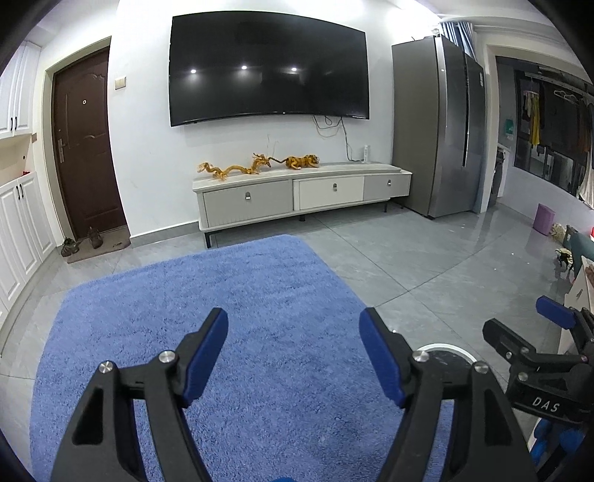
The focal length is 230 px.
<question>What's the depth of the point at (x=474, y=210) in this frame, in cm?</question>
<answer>210.7</answer>
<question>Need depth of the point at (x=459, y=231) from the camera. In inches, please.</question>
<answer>65.2</answer>
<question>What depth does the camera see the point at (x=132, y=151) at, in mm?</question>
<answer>1188</answer>
